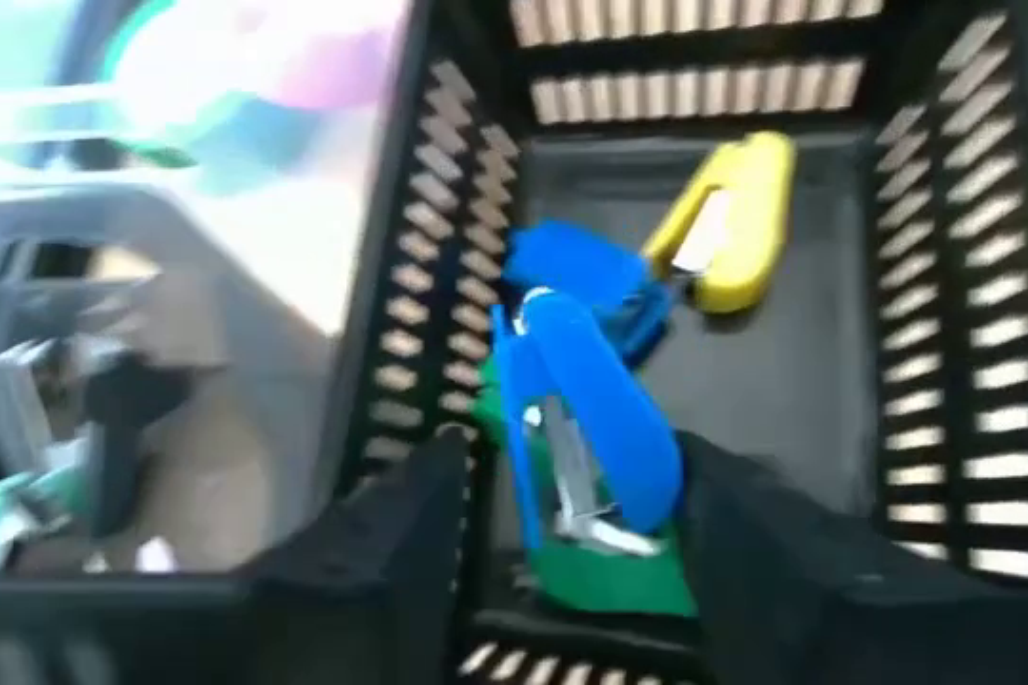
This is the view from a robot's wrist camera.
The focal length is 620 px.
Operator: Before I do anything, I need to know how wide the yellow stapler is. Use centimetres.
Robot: ~2.5 cm
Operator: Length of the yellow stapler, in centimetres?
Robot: ~3.9 cm
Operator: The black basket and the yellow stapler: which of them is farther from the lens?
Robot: The yellow stapler
